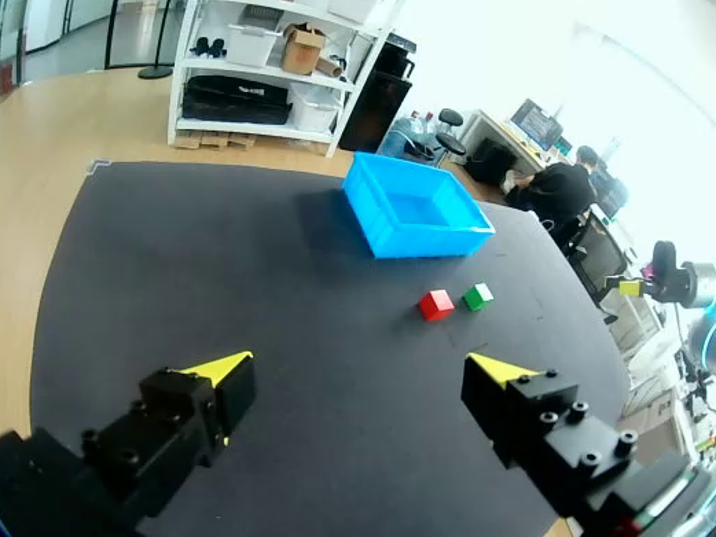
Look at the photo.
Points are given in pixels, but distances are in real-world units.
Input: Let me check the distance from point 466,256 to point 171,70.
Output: Roughly 301.7 cm in a straight line.
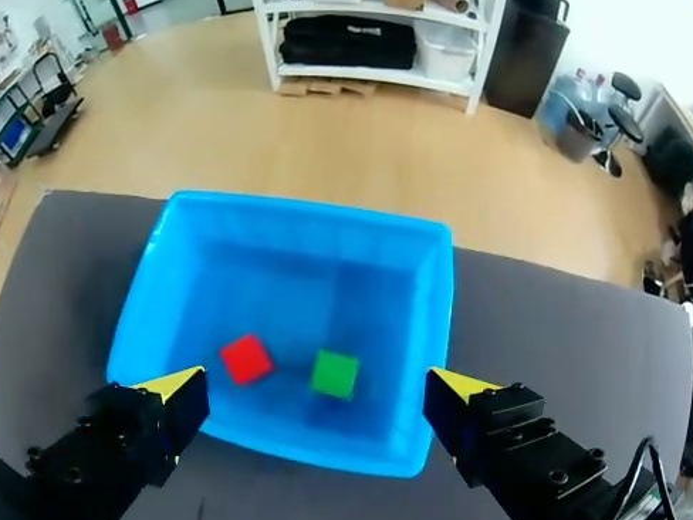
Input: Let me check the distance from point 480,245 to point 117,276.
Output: Roughly 113.1 cm in a straight line.
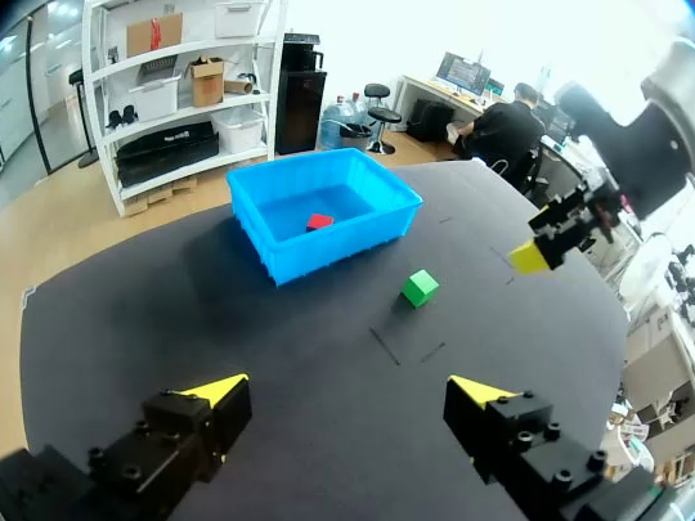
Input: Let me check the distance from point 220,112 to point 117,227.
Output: Roughly 102.7 cm in a straight line.
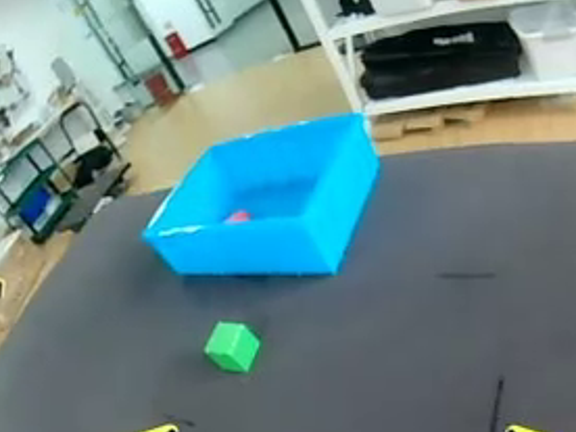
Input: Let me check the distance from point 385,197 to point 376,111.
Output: Roughly 162.7 cm in a straight line.
